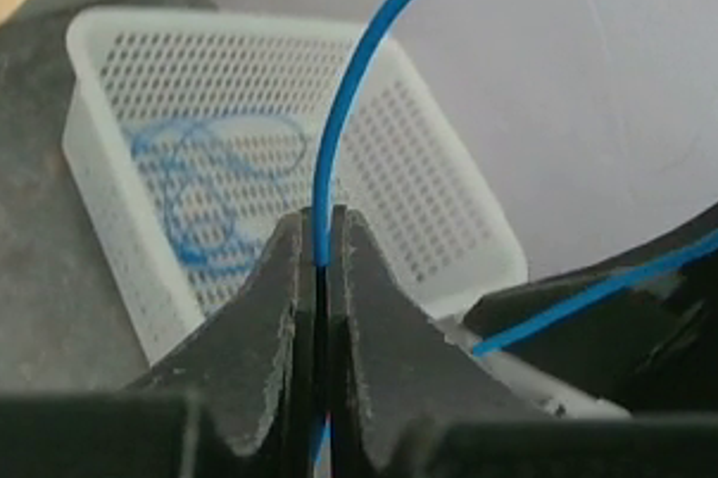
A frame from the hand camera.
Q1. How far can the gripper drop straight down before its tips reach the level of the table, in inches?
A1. About 16.3 inches

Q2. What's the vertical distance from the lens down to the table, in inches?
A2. About 20.1 inches

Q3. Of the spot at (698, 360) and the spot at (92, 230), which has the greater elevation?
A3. The spot at (698, 360)

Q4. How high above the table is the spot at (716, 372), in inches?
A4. About 14.6 inches

